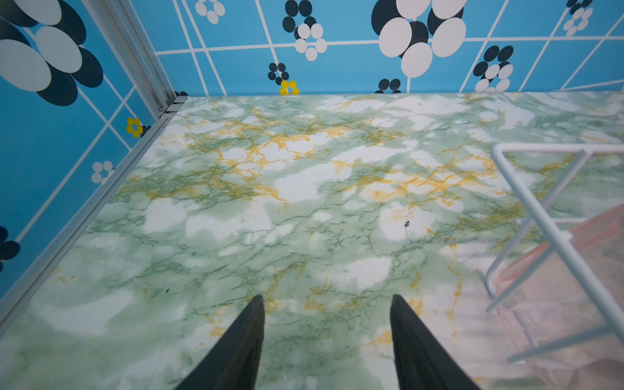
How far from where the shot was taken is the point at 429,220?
0.221m

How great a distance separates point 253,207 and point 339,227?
93 mm

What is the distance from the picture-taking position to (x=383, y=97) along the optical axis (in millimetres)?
383

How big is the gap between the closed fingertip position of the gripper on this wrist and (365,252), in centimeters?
11.2

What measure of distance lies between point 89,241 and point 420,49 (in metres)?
0.507

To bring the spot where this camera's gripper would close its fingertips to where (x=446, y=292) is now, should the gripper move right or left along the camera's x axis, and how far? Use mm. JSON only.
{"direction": "right", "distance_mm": 98}

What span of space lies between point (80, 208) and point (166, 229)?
6.67 inches

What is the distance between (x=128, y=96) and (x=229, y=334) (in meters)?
0.450

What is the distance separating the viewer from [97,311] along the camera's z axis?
16.9 cm

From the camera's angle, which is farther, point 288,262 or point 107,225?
point 107,225

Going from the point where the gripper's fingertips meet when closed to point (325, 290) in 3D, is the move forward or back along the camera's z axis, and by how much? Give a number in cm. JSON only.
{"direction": "forward", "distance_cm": 8.5}

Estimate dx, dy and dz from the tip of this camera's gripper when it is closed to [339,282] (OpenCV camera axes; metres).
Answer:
(0.012, 0.029, 0.089)

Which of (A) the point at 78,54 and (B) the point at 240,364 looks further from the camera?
(A) the point at 78,54

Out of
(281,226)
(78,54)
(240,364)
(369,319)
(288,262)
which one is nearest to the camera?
(240,364)

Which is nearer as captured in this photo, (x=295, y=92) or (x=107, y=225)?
(x=107, y=225)

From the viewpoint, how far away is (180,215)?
0.740 feet

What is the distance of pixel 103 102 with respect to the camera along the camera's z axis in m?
0.318

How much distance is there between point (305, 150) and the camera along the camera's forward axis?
291 mm

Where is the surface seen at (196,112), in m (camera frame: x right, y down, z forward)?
(-0.211, -0.103, 0.354)

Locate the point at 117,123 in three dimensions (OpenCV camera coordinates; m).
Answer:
(-0.326, -0.084, 0.341)

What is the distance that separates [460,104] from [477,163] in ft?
0.459

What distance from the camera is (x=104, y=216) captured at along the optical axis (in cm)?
22.5

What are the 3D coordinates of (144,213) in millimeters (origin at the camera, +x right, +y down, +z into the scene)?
(-190, 32, 228)

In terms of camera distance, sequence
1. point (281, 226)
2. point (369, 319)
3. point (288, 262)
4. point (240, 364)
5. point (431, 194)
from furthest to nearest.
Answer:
point (431, 194) → point (281, 226) → point (288, 262) → point (369, 319) → point (240, 364)

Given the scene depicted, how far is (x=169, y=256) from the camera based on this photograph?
7.78 inches

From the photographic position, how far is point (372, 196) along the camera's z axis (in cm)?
24.1

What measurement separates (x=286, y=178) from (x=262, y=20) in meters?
0.261
